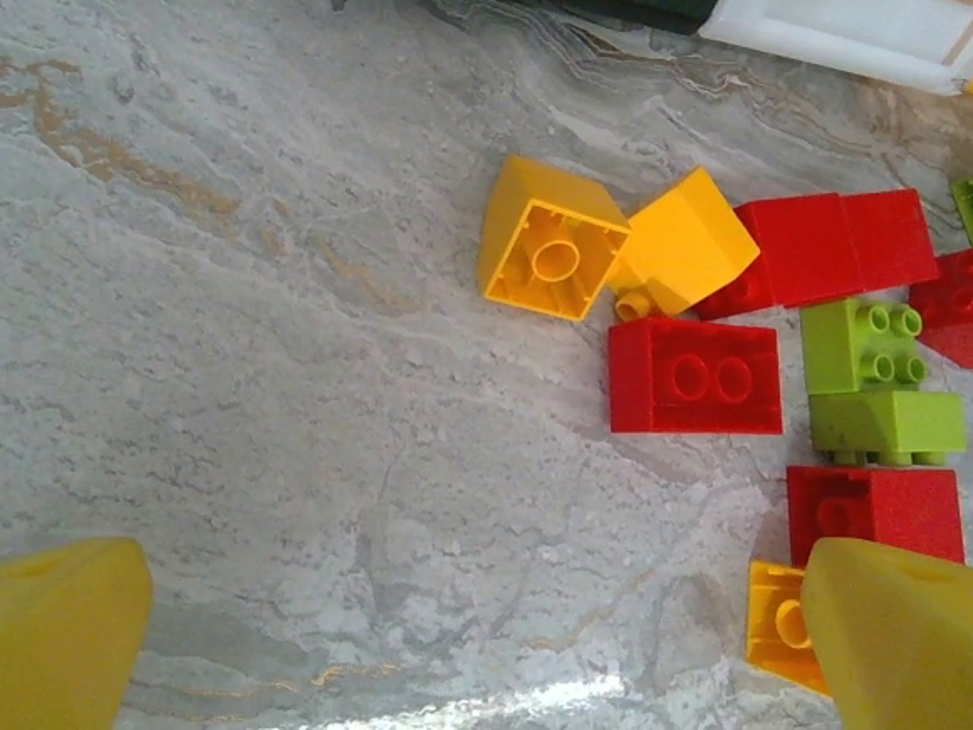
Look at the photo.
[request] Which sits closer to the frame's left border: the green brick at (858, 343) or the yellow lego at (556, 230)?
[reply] the yellow lego
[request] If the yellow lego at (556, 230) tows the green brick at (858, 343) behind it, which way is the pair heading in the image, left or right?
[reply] left
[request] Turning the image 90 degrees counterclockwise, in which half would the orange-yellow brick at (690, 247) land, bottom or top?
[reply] top
